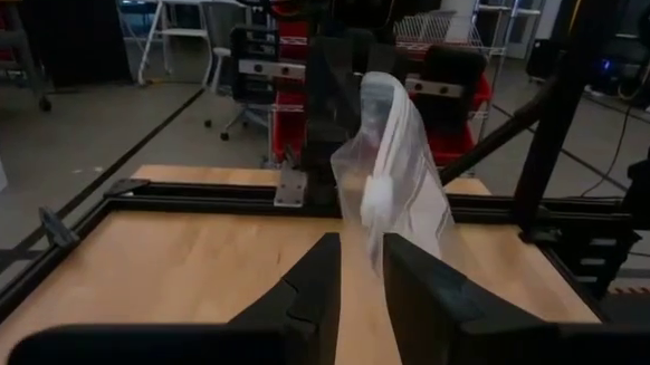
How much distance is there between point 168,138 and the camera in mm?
2991

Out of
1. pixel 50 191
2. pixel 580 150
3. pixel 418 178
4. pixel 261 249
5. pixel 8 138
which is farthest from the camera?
pixel 580 150

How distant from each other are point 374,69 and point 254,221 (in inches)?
16.41

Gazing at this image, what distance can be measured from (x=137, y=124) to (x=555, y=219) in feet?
11.106

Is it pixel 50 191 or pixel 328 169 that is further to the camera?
pixel 50 191

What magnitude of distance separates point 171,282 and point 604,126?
4804mm

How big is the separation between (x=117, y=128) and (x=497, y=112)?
3685 millimetres

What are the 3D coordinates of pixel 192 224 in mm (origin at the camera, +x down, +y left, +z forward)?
(70, 217, 594)

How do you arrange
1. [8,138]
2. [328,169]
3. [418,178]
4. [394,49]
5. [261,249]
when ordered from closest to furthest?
[418,178]
[394,49]
[261,249]
[328,169]
[8,138]

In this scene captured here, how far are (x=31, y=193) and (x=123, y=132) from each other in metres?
1.057

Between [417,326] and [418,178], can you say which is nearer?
[417,326]

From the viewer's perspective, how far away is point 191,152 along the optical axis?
2771 millimetres

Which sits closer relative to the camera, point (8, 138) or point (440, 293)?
point (440, 293)

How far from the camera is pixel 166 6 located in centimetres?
439.6

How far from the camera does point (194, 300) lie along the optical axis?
451mm

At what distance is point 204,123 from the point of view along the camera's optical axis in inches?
131.42

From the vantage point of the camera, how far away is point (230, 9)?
3.007 m

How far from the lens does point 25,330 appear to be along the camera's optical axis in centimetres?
39.8

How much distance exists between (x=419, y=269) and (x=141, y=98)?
444.4 cm

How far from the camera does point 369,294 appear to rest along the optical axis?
1.560 ft

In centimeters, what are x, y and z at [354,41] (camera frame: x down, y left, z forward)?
(-10.3, -2.2, 26.4)

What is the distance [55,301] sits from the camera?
1.433 feet

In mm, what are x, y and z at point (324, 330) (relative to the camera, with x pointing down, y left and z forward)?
(26, 0, 63)
